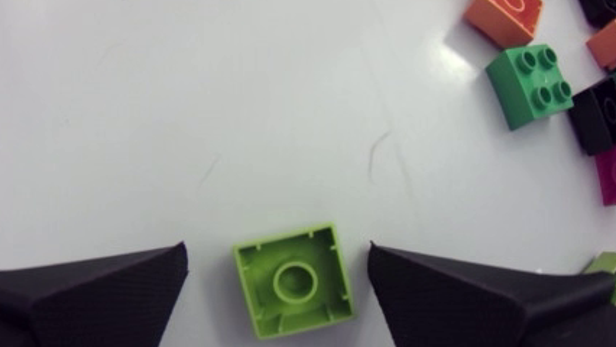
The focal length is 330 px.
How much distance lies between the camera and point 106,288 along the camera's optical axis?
0.057m

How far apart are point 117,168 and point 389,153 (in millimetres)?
109

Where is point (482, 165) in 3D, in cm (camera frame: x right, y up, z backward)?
(7.3, 0.3, -12.4)

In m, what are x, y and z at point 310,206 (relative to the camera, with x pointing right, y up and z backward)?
(0.001, -0.012, -0.119)

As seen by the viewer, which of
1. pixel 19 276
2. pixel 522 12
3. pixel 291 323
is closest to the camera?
pixel 19 276

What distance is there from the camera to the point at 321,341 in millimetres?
112

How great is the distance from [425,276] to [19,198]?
0.570 feet

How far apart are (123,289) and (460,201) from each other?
11.9cm

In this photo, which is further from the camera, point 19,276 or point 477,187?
point 477,187

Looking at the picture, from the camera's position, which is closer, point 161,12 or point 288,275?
point 288,275

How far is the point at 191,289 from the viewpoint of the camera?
0.370 feet

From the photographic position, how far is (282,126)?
0.123m

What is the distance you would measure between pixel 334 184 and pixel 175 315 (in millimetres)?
80

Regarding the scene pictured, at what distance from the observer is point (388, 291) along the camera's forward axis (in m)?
0.094

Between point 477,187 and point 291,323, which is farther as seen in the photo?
point 477,187

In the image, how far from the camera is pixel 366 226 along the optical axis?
0.119 metres

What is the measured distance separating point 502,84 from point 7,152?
0.794 feet

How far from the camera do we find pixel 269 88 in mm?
125

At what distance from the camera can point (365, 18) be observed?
0.430ft

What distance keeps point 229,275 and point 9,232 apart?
4.70 inches

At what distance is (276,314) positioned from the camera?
3.86 inches

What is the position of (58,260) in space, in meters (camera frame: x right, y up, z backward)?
(-0.109, -0.040, -0.111)

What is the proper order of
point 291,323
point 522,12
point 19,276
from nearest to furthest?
point 19,276 < point 291,323 < point 522,12
